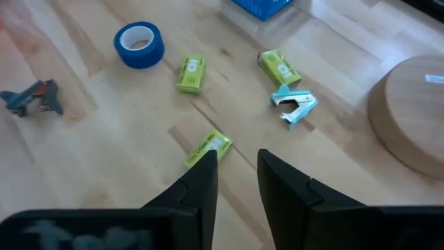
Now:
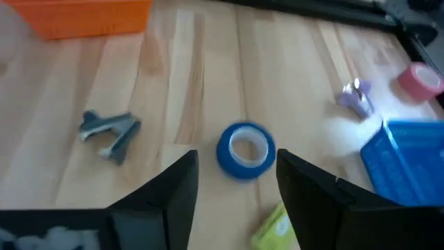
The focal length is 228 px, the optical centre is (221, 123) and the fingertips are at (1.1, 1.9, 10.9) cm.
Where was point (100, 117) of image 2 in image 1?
[17, 93]
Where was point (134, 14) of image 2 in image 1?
out of view
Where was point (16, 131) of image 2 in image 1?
out of view
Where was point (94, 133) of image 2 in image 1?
[25, 105]
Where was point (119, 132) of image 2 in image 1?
[43, 94]
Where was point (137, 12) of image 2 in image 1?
out of view
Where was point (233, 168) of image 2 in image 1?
[141, 60]
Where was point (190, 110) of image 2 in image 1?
[85, 50]
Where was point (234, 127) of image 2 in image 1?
[119, 34]
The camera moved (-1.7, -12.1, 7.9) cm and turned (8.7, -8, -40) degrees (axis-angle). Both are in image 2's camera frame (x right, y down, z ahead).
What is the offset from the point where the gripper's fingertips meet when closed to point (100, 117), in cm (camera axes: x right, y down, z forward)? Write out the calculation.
Match in image 1: (17, 93)
Lens distortion: small
Corrected for the turn = (17, 93) rotated by (-8.7, 8, 40) degrees = (119, 29)
Parallax in y = 29 - 117 = -88 px
Pixels from centre = 29 - 123 = -94 px
Depth = (focal length × move down - pixels from centre × move ahead) / parallax = (228 × (-12.1) - (-94) × 7.9) / (-88) = (-2758.8 - (-742.6)) / (-88) = -2016.2 / (-88) = 22.9 cm
Right of the camera ≈ -12.3 cm
Down from the camera ≈ -0.6 cm
From the fingertips = (right, down, depth) - fingertips = (-12.3, -0.6, 22.9) - (1.1, 1.9, 10.9) = (-13.4, -2.5, 12.0) cm
If I closed now, would that point be between the fingertips? no
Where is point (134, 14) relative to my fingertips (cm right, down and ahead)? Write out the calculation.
Match in image 1: out of view, so can't triangulate
Depth ≈ 28.6 cm
Right of the camera ≈ -11.1 cm
Down from the camera ≈ -13.8 cm
From the fingertips = (right, down, depth) - fingertips = (-11.1, -13.8, 28.6) - (1.1, 1.9, 10.9) = (-12.2, -15.7, 17.7) cm
If I closed now, would that point be between the fingertips? no
